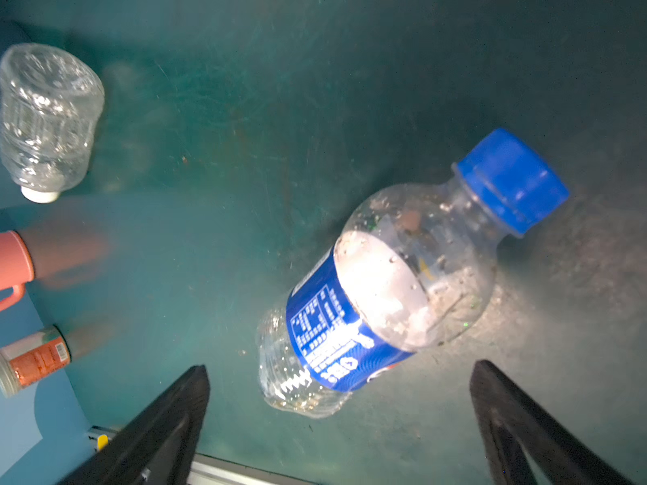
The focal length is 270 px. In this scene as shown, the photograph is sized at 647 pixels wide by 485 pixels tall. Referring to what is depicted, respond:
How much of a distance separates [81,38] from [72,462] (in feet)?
2.660

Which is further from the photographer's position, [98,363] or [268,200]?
[98,363]

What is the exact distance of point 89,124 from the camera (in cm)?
24.3

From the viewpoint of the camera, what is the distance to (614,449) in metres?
0.126

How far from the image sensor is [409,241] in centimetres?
9.2

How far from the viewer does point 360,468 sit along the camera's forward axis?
0.219 m

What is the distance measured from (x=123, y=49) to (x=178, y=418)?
0.884 feet

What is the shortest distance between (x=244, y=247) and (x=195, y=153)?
0.257 feet

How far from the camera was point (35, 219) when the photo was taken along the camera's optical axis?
17.52 inches

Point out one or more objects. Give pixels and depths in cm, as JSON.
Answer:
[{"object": "blue-labelled bottle", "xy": [381, 302], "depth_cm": 9.7}]

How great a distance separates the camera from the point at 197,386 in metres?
0.096

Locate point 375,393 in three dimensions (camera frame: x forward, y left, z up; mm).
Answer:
(188, -35, -93)

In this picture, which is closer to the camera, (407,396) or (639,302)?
(639,302)

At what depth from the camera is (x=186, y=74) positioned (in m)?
0.192

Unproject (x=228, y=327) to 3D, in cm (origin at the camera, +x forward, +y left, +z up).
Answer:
(25.4, 8.5, -7.0)

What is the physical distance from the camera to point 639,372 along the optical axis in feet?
0.367

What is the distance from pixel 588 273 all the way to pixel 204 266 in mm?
255

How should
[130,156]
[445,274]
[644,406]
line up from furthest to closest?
[130,156] > [644,406] > [445,274]
